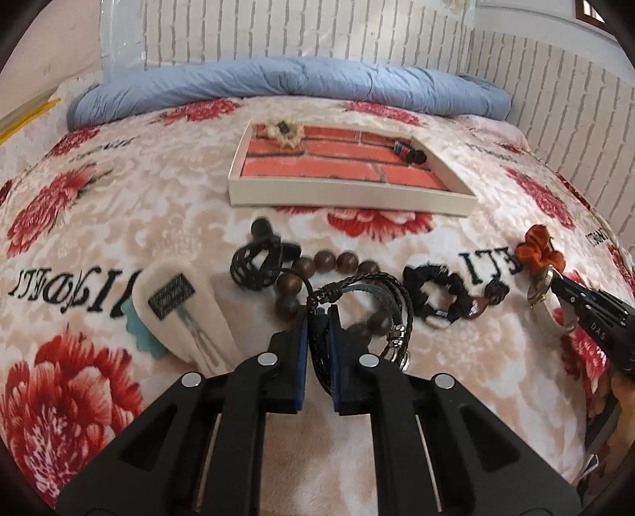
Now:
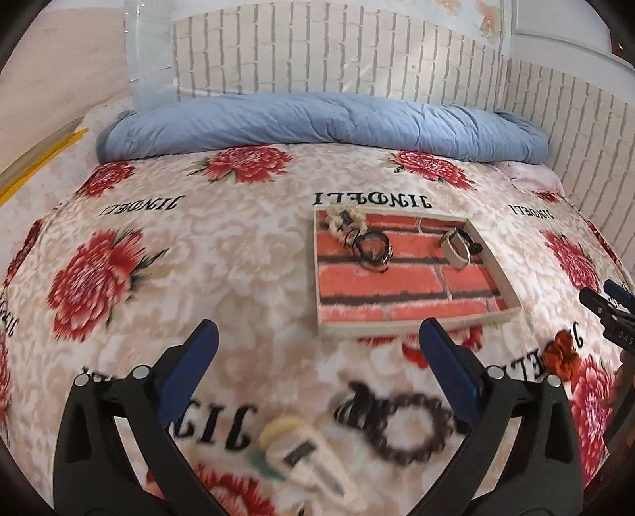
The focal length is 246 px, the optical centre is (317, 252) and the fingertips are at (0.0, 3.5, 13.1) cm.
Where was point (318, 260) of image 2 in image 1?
[247, 155]
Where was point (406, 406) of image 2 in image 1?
[328, 267]
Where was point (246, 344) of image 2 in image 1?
[158, 213]
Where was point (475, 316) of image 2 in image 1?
[415, 189]
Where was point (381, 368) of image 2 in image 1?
[301, 232]
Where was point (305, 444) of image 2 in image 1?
[178, 280]
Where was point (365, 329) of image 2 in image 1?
[281, 188]
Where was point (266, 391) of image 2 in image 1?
[168, 254]
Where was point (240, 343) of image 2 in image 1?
[154, 214]
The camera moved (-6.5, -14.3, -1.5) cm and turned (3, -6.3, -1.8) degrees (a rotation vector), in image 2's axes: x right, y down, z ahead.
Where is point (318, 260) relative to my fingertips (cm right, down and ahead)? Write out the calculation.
In image 1: (247, 155)
Lens distortion: too large to triangulate
Depth by eye: about 37.5 cm
Right of the camera = (x - centre x) * depth / focal length = (318 - 317) * 37.5 / 246 = 0.2 cm
Down from the camera = (y - centre y) * depth / focal length = (260 - 252) * 37.5 / 246 = 1.2 cm
Offset = (right, down, depth) - fingertips = (0.2, 1.2, 37.5) - (0.0, 3.5, 13.1) = (0.2, -2.3, 24.4) cm
If I closed now, would that point be between the fingertips? no
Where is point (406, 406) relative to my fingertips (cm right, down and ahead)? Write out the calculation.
In image 1: (328, 267)
Lens distortion: too large to triangulate
Depth by eye: about 22.2 cm
Right of the camera: about 9.9 cm
Down from the camera: about 17.2 cm
Offset = (right, down, depth) - fingertips = (9.9, 17.2, 22.2) - (0.0, 3.5, 13.1) = (9.9, 13.7, 9.1) cm
If I closed now, would that point be between the fingertips? no
